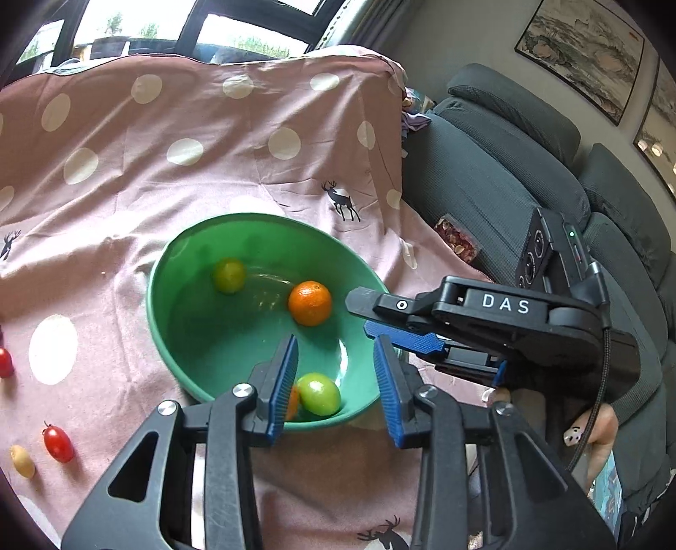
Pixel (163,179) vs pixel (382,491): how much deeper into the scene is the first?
Roughly 14.8 centimeters farther from the camera.

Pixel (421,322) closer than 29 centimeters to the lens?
yes

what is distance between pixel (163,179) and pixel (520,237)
About 78.7 centimeters apart.

